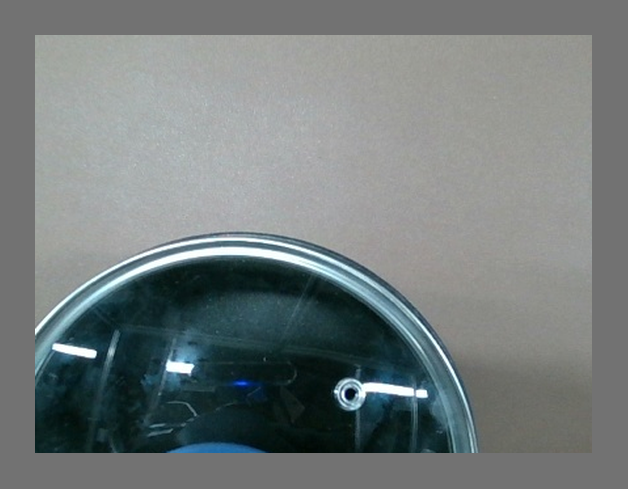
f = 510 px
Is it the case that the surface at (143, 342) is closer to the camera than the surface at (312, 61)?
yes
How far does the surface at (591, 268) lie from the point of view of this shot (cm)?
26.9
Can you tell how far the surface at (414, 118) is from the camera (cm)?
26.4
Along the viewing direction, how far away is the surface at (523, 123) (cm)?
26.8
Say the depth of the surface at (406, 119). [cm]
26.4
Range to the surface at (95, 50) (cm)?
25.4
